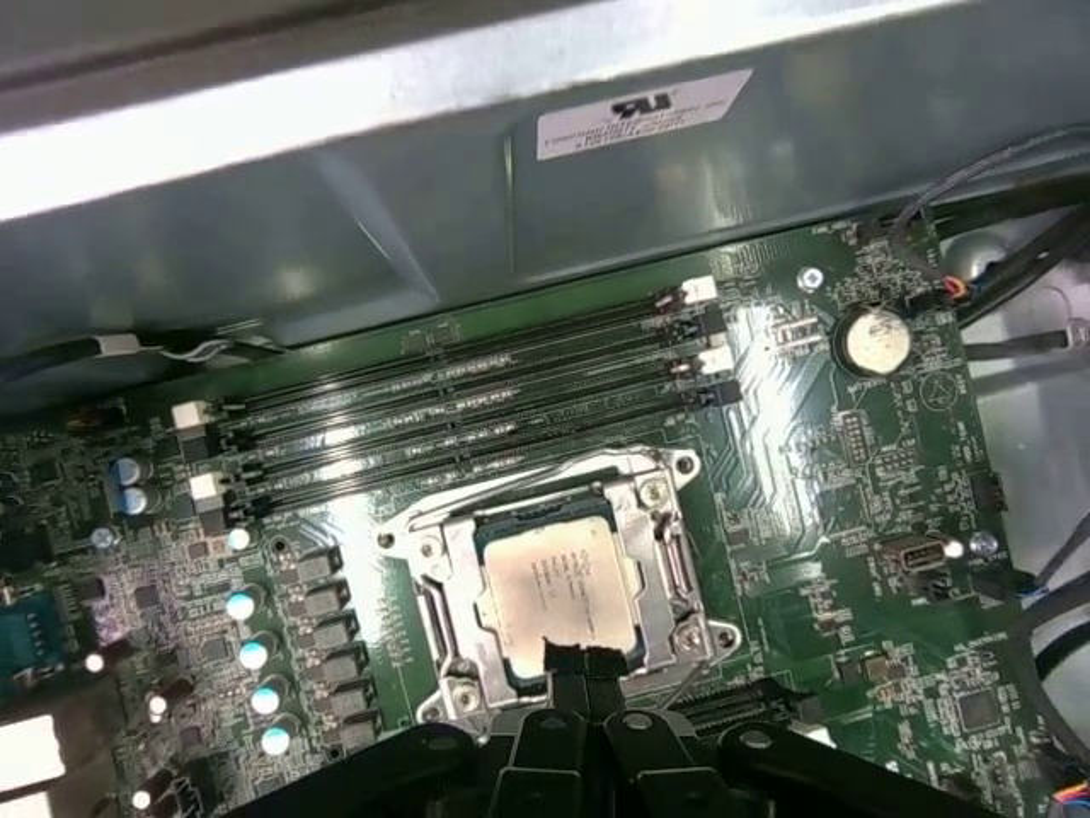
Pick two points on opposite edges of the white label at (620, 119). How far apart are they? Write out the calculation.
Actual size ≈ 3.0 cm
Edge pixels: (538, 138), (737, 93)
Apparent size = √((737 - 538)² + (138 - 93)²) = 204 px
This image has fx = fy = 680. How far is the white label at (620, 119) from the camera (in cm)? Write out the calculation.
Distance = focal length · actual size / apparent size = 680 · 3.0 / 204 = 10.0 cm
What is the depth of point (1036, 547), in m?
0.231
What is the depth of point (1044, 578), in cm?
18.6
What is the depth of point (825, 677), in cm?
21.5
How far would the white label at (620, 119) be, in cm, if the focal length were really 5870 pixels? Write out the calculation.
Distance = focal length · actual size / apparent size = 5870 · 3.0 / 204 = 86.3 cm
